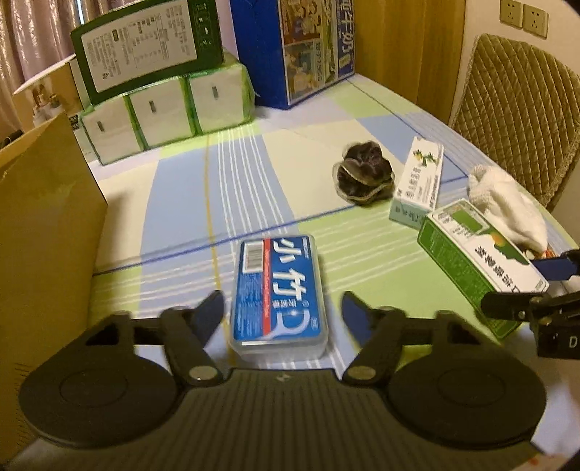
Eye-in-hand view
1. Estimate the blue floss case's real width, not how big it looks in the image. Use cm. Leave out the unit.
5.4
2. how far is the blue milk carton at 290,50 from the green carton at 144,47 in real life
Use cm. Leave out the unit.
21.3
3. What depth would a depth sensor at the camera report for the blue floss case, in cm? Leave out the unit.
15.6
